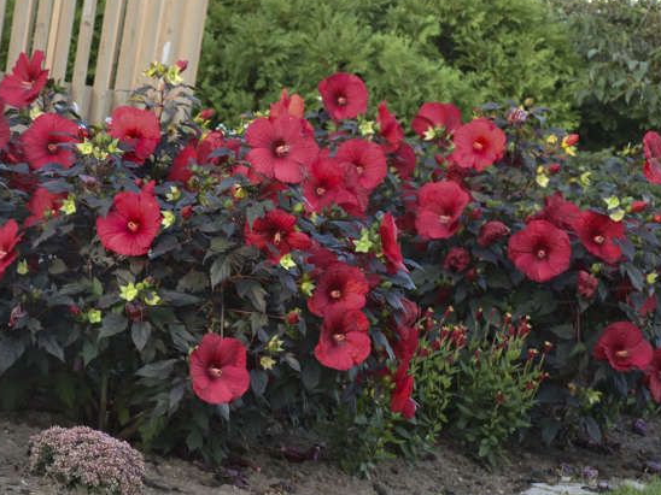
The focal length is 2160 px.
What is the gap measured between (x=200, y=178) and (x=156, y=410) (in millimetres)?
744

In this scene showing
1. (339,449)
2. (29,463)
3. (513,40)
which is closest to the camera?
(29,463)

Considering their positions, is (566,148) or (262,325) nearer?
(262,325)

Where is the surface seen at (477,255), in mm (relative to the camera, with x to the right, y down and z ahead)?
(519, 30, 7640)

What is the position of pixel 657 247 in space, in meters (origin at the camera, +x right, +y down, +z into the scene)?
(1.20, 0.00, 7.87)

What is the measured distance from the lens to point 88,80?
41.2 ft

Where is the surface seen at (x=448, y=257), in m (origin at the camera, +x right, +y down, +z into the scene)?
(0.42, 0.03, 7.69)

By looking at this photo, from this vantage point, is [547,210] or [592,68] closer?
[547,210]

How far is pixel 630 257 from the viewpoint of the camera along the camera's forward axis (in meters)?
7.32

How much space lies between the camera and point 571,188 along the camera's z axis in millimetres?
8079

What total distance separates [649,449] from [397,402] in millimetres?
2304

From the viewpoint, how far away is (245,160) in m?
6.30

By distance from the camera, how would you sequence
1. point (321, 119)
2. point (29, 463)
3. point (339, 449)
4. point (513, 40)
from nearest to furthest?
point (29, 463) < point (339, 449) < point (321, 119) < point (513, 40)

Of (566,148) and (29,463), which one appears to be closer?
(29,463)

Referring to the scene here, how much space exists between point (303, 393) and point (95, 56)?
673 centimetres

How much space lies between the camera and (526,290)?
782 cm

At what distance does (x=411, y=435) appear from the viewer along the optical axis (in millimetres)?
7062

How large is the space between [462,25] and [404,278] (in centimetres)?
708

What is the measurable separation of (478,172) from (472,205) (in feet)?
1.58

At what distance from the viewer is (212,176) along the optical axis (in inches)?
244

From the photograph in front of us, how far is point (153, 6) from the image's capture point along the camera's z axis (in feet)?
32.9

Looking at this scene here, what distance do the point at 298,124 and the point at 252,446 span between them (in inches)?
49.4

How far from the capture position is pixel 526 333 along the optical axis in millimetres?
7289
